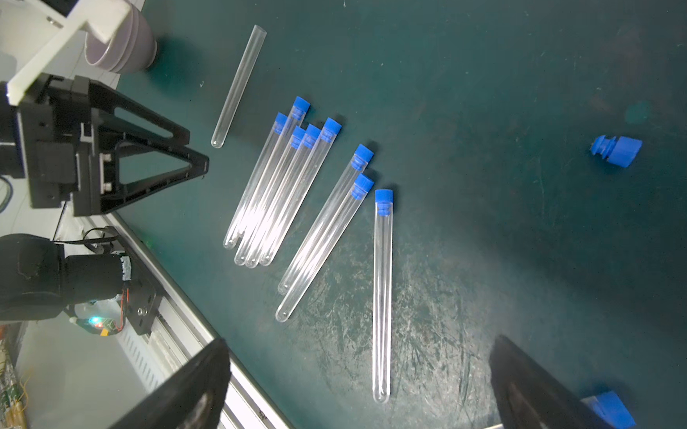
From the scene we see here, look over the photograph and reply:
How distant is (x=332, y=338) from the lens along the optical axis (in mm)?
246

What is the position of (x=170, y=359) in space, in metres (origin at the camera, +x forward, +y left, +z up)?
(0.352, 0.218, -0.171)

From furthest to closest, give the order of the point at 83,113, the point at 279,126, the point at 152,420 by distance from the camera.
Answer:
the point at 279,126 > the point at 83,113 > the point at 152,420

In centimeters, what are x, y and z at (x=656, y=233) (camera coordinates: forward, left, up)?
(14.7, -18.4, -1.1)

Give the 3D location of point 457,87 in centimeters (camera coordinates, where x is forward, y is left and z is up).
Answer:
(21.0, -9.5, 9.8)

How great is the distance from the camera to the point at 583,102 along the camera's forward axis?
168 mm

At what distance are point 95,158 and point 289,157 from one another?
153mm

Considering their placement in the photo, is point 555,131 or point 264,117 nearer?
point 555,131

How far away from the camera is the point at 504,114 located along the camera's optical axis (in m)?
0.19

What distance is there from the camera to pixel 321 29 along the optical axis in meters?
0.29

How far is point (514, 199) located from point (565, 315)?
0.249ft

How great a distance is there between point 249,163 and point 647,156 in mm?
347

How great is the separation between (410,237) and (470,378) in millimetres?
102

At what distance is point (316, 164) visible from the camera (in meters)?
0.27

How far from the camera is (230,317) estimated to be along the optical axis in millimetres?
314

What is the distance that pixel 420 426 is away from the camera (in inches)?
7.96

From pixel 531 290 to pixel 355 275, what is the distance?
133 mm

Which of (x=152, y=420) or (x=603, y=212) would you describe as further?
(x=603, y=212)

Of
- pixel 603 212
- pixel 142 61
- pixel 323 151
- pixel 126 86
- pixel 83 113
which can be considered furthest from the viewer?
pixel 126 86

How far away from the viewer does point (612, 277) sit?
0.15 metres

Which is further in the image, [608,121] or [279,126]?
[279,126]

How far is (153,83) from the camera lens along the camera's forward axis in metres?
0.47

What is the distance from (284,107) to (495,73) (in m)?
0.22
